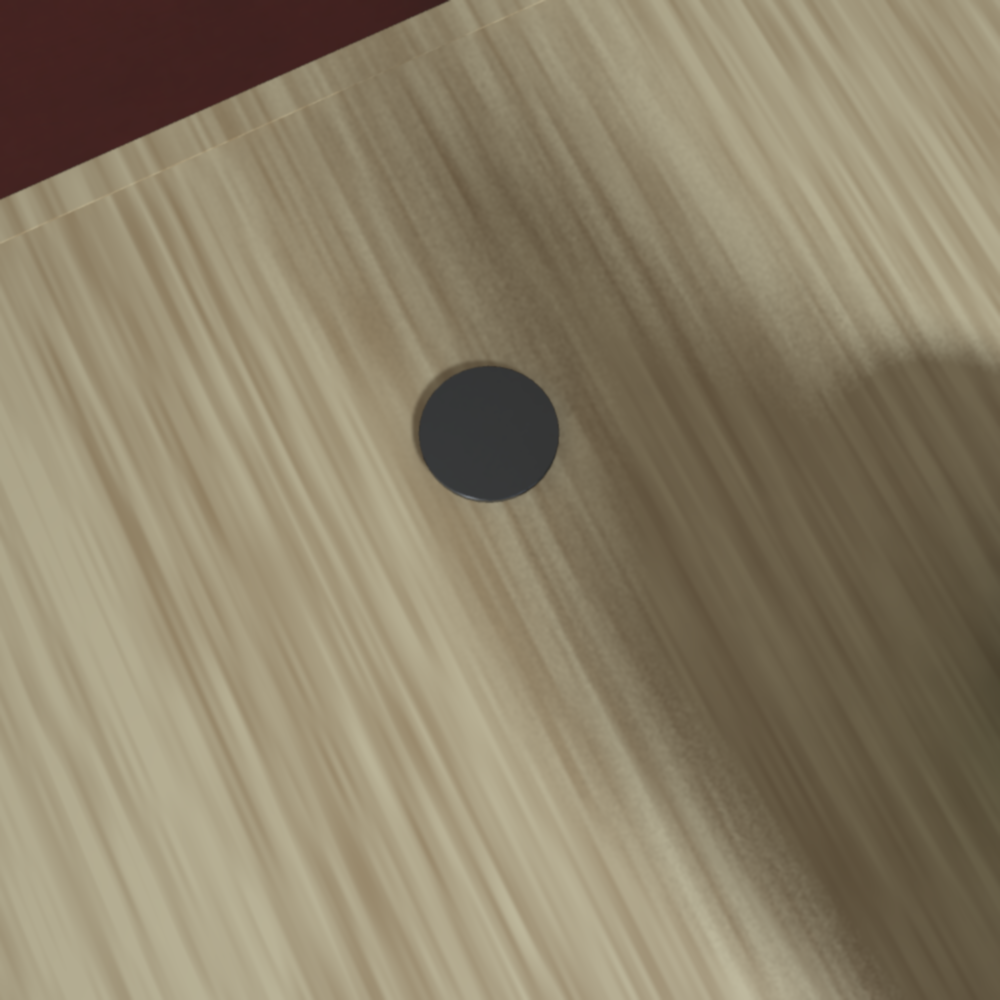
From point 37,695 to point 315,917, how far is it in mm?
61

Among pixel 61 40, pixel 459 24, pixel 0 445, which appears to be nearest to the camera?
pixel 0 445

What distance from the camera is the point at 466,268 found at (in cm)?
25.5

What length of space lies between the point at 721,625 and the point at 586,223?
0.080m

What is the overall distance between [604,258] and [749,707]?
8.7 cm

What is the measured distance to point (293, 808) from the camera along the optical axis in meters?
0.231

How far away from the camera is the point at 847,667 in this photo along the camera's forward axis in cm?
23.7

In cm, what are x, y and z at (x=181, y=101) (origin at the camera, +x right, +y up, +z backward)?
(-18.7, 23.4, -80.3)

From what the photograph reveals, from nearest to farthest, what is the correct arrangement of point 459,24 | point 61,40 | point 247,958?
point 247,958
point 459,24
point 61,40

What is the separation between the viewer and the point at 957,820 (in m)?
0.231

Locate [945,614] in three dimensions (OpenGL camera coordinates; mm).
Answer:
(78, -20, -239)

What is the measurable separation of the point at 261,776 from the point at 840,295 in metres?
0.136

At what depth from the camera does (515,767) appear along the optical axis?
233 millimetres

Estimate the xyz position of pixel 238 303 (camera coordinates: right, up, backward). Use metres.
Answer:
(-0.048, 0.036, -0.253)

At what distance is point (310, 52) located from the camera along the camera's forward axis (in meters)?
0.816

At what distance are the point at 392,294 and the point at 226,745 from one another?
87 mm

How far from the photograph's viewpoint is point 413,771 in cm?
23.3

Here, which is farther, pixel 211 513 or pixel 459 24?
pixel 459 24

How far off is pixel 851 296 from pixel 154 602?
5.45 inches

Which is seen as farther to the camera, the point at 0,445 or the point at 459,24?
the point at 459,24

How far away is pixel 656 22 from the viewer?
268 millimetres

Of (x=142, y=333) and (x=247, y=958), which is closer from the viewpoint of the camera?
(x=247, y=958)

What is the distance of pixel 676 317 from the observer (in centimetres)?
25.3
